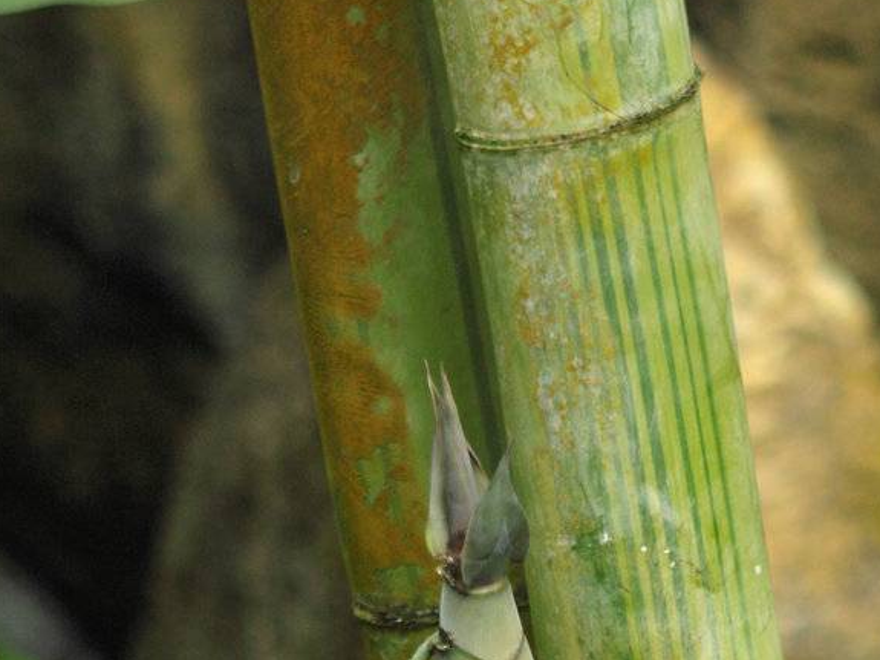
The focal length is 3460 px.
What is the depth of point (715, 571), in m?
1.150
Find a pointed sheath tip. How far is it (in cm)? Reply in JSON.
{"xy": [449, 481], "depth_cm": 107.4}
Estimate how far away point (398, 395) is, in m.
1.195
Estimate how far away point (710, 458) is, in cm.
113.9
